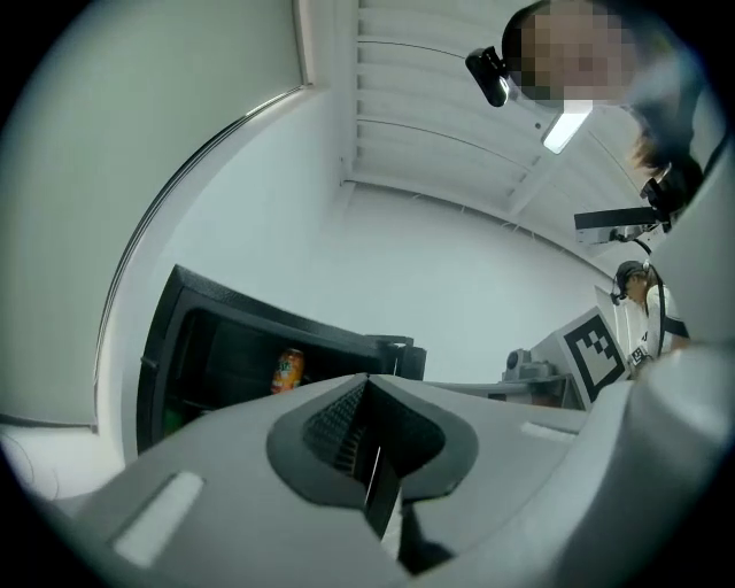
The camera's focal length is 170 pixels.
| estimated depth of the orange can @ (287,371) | 0.4 m |
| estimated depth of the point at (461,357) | 1.4 m |
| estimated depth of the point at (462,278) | 1.6 m |
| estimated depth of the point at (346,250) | 1.5 m |
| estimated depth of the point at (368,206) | 1.8 m |
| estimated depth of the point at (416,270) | 1.6 m |
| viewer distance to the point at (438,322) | 1.4 m |
